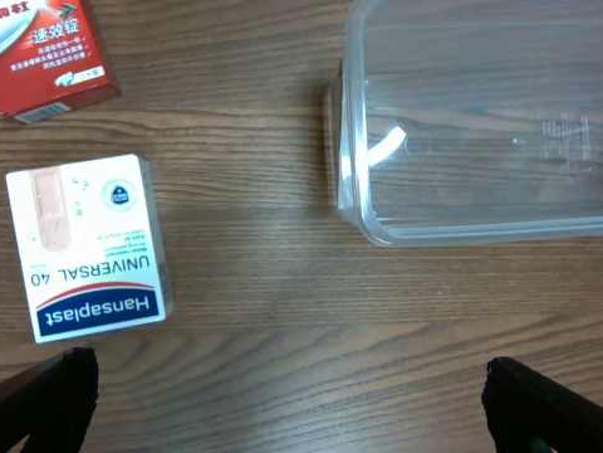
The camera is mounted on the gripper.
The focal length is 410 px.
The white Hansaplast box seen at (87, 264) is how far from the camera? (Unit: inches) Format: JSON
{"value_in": 9.8}

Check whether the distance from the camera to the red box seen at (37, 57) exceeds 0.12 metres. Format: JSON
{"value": true}

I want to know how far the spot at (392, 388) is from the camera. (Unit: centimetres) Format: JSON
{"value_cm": 31.4}

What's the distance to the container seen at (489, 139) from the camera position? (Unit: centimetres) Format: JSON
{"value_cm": 32.1}

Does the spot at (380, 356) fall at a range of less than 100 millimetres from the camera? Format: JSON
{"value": false}

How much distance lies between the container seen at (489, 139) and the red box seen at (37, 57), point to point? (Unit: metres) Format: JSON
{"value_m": 0.322}

